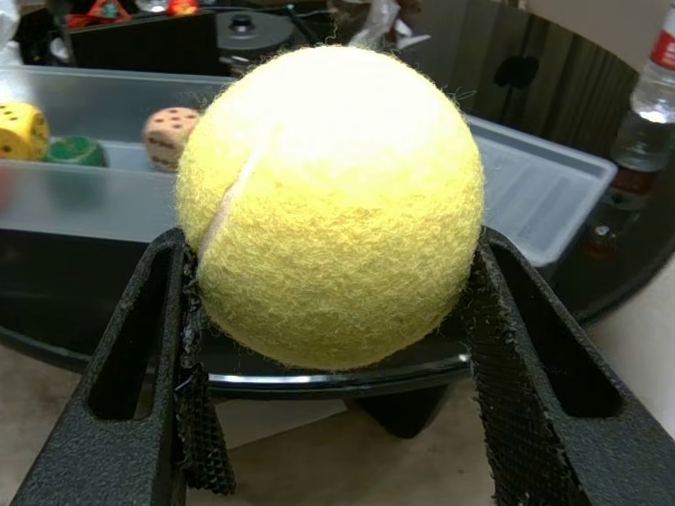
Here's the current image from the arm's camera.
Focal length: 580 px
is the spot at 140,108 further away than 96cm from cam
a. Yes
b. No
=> b. No
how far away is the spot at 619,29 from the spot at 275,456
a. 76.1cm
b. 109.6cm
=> b. 109.6cm
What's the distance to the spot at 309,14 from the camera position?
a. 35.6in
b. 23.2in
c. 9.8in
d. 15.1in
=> a. 35.6in
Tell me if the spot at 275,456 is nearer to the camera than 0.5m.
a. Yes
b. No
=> b. No
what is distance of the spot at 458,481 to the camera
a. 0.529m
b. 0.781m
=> b. 0.781m
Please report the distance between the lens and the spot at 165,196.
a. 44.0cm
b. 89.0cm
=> a. 44.0cm
